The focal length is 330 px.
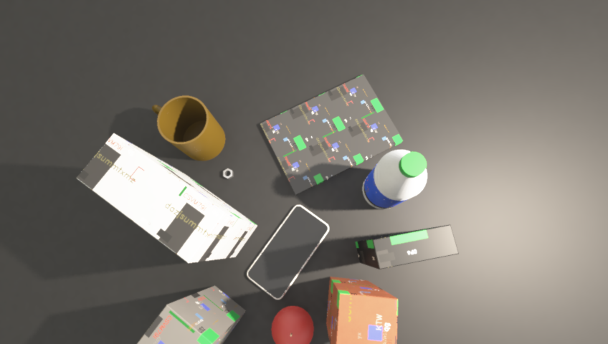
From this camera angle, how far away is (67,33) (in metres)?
0.663

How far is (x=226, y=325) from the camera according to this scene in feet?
1.407

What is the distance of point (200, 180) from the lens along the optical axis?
58.8 centimetres

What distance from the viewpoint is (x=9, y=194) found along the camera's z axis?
23.27 inches

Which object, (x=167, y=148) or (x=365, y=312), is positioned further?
(x=167, y=148)

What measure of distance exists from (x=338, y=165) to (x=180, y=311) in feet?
1.095

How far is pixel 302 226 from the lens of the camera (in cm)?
55.7

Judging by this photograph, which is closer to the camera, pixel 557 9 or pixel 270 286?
pixel 270 286

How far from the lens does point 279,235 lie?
0.555m

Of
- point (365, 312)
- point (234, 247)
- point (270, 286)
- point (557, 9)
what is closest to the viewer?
point (365, 312)

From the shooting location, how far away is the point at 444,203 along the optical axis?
0.568 meters

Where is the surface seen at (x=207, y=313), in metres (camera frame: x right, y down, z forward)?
(-0.123, 0.181, 0.420)

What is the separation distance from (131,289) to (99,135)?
288mm

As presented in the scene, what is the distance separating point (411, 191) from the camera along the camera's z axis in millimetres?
433

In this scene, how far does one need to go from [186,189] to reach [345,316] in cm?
21.9

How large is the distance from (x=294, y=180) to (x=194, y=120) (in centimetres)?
21.4

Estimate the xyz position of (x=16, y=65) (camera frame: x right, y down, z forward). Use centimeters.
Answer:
(-56.6, -21.0, 64.9)
